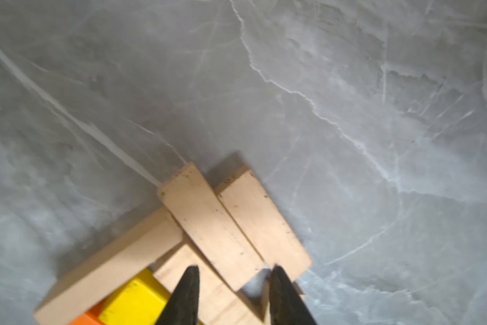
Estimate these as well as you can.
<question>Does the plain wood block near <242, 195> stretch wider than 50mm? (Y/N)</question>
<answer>N.</answer>
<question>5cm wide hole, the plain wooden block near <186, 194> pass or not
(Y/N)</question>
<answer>Y.</answer>
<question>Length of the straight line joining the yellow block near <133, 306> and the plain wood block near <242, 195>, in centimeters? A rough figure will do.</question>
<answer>8</answer>
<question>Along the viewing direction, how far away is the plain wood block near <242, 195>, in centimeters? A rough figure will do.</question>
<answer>14</answer>
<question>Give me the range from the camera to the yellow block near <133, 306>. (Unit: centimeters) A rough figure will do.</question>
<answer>13</answer>
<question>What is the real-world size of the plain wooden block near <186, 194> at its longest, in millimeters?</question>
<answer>79</answer>
